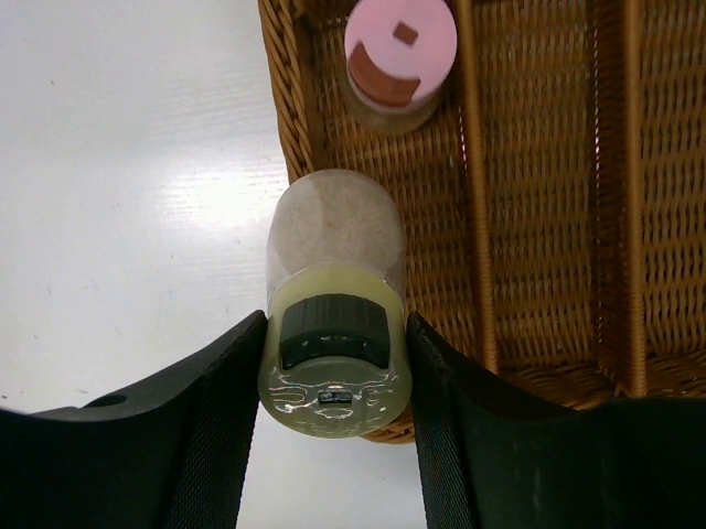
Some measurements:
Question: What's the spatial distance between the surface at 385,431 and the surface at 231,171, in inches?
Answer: approximately 8.2 in

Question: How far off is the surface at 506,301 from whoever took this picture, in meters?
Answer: approximately 0.310 m

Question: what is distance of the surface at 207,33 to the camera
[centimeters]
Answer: approximately 28.9 cm

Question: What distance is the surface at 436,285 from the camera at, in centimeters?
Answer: approximately 31.2 cm

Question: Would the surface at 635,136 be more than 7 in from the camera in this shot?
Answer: yes

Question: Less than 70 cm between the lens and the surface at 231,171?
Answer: yes

